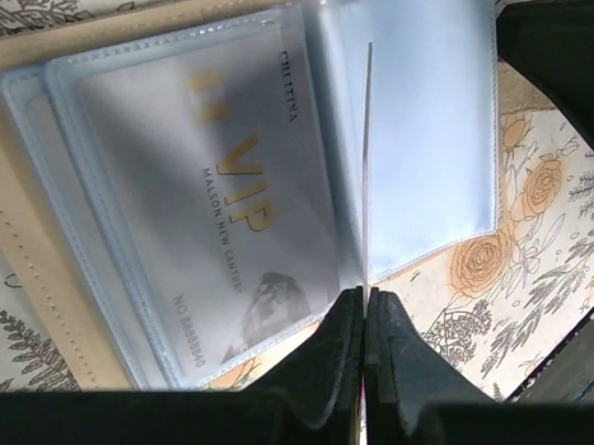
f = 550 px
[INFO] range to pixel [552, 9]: 160 millimeters
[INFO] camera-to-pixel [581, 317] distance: 300 millimeters
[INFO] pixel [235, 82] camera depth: 141 millimeters
